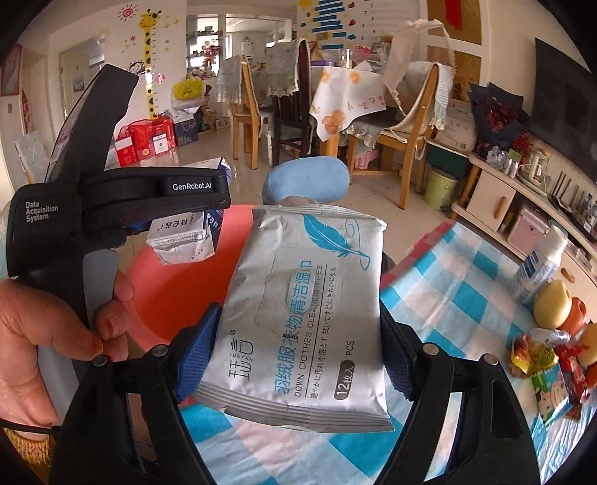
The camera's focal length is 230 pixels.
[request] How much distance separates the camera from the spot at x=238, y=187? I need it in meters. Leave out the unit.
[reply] 1.480
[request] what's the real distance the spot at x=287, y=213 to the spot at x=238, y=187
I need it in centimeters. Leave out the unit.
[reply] 143.3
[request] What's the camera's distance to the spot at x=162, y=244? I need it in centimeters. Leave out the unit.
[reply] 15.6
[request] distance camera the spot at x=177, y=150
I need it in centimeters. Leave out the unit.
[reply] 230.5
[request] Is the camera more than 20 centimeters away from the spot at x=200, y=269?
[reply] yes
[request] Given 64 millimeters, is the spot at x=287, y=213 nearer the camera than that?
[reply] no
